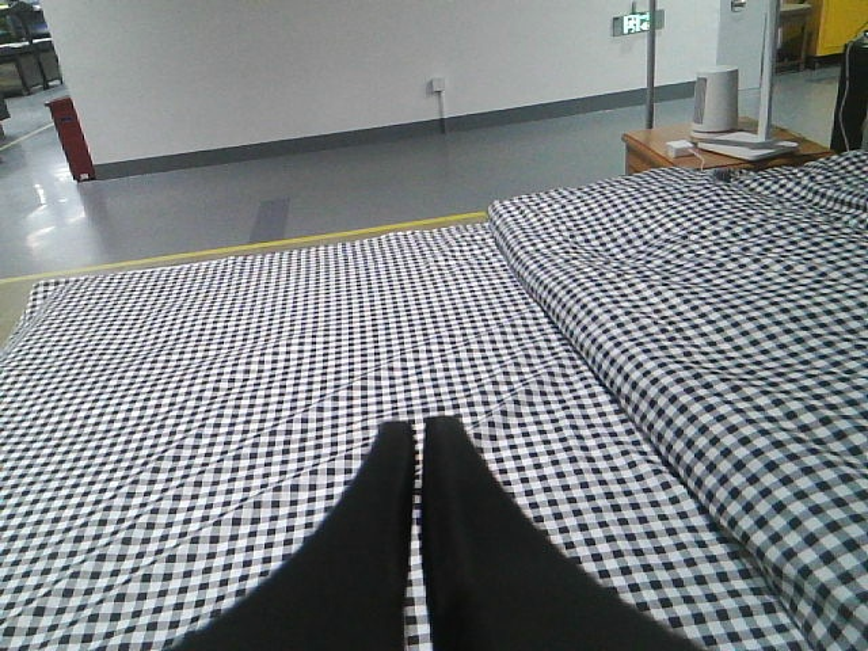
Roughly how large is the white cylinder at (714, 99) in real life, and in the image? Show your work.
Physical size ≈ 17.8 cm
Endpoints: (714, 67), (714, 132)
Size in pixels = 132 − 67 = 65 px
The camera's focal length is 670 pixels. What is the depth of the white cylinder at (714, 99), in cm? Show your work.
Distance = focal length × physical size / size in pixels = 670 × 17.8 / 65 = 183.5 cm
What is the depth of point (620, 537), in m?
0.68
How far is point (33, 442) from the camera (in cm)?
95.6
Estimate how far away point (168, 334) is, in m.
1.22
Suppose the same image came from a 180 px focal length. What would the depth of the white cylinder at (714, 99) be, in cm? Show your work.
Distance = focal length × physical size / size in pixels = 180 × 17.8 / 65 = 49.3 cm
